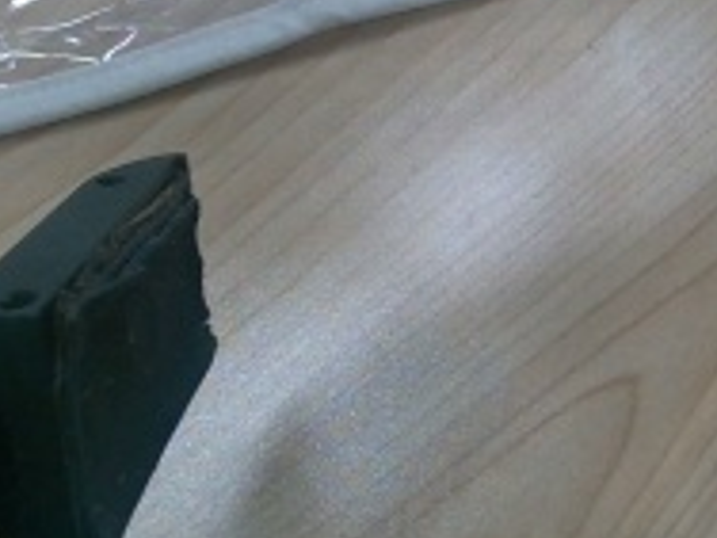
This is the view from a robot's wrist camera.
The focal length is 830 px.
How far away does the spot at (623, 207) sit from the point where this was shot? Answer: 15.6 centimetres
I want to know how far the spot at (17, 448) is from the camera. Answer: 7.7 centimetres
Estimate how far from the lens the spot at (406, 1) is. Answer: 17.3 centimetres
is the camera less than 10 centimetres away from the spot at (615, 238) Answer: no
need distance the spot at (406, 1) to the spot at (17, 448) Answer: 12.7 centimetres
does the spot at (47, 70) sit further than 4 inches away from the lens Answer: yes
